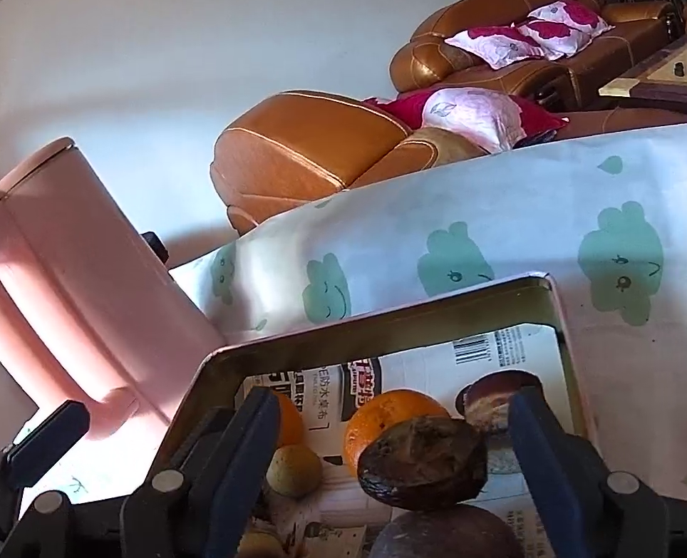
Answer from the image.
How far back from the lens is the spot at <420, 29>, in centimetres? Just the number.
238.0

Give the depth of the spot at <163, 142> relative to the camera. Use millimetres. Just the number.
2086

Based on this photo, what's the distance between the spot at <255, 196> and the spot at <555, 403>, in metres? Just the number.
1.524

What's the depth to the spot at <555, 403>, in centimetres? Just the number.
17.2

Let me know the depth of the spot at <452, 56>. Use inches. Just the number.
83.9

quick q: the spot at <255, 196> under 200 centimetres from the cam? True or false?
True.

